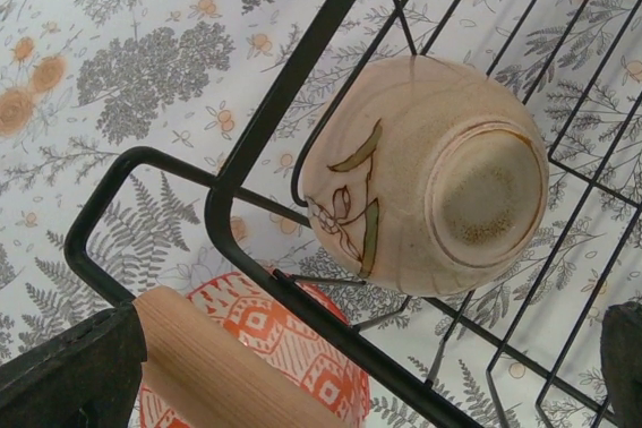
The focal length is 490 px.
For a person standing where the camera is and facing the same way, which hand, left or right, is nearer to the beige bowl at x=427, y=186?
Answer:
right
Within the frame, could more equal-width items be lined up side by side to the left of the beige bowl at x=427, y=186 than to its right?
Answer:
yes
